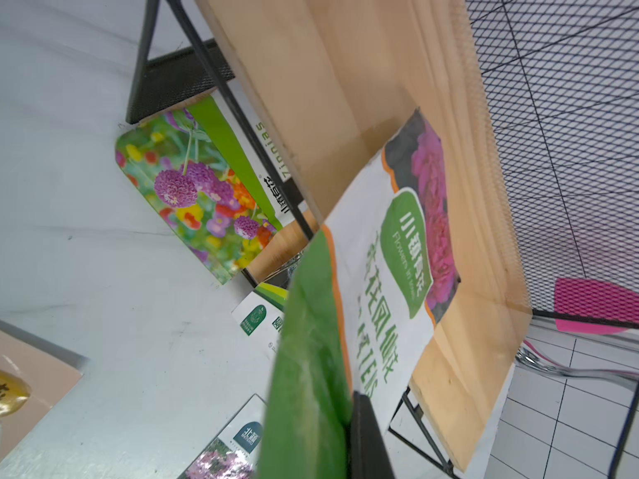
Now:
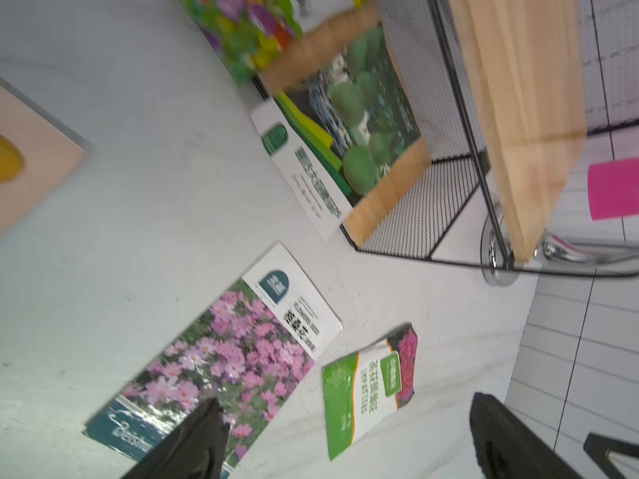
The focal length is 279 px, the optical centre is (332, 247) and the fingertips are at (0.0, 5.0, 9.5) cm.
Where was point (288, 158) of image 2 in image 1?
[265, 330]
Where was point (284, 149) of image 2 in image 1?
[262, 323]
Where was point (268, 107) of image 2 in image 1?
[249, 295]
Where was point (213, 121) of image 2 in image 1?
[199, 315]
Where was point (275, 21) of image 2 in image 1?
[258, 225]
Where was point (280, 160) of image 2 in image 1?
[258, 335]
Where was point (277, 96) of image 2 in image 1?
[257, 285]
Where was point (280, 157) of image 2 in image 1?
[258, 332]
